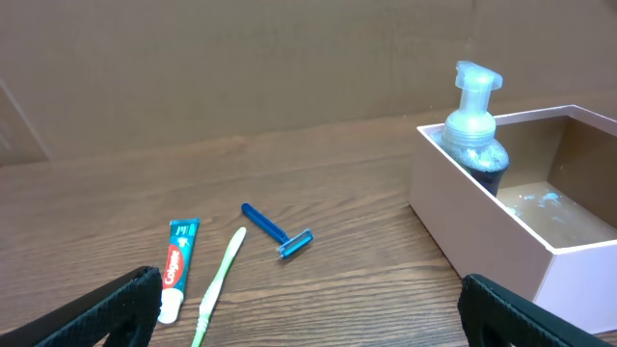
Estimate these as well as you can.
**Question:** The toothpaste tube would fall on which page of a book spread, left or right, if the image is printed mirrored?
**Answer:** Right.

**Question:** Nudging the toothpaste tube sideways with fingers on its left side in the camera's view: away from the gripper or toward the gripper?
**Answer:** Toward the gripper.

